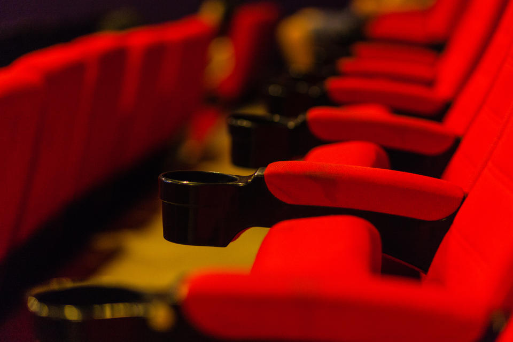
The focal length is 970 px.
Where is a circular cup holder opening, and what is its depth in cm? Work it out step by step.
Pixel: (88, 296)
Edges: (32, 295), (143, 295)
Apparent size = 143 - 32 = 111 px
True size: about 10.3 cm
Distance = focal length * true size / apparent size = 970 * 10.3 / 111 = 90.0 cm
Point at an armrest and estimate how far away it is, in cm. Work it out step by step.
Pixel: (363, 189)
Edges: (264, 175), (461, 201)
Apparent size = sqrt((461 - 264)^2 + (201 - 175)^2) = 199 px
True size: about 23.0 cm
Distance = focal length * true size / apparent size = 970 * 23.0 / 199 = 112.1 cm
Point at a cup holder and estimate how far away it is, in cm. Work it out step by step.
Pixel: (87, 303)
Edges: (27, 303), (148, 302)
Apparent size = sqrt((148 - 27)^2 + (303 - 302)^2) = 121 px
True size: about 11.0 cm
Distance = focal length * true size / apparent size = 970 * 11.0 / 121 = 88.2 cm
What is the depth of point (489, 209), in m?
1.048
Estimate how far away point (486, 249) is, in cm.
101.1
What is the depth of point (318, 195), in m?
1.129
